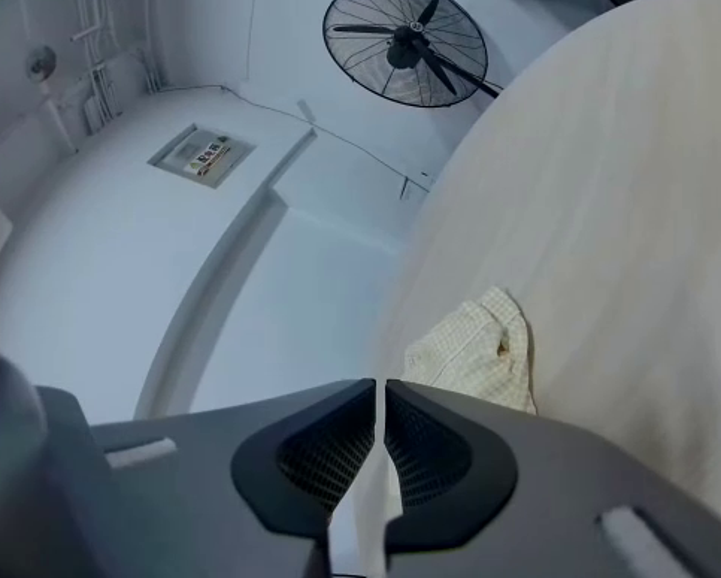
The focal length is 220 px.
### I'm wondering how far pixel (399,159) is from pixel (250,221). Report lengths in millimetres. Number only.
1088

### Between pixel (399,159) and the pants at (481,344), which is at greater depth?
pixel (399,159)

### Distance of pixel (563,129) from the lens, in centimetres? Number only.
18.0

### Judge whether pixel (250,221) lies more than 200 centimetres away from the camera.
No.

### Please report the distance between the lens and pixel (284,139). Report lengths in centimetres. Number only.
126.4

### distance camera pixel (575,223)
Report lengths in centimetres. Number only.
15.8

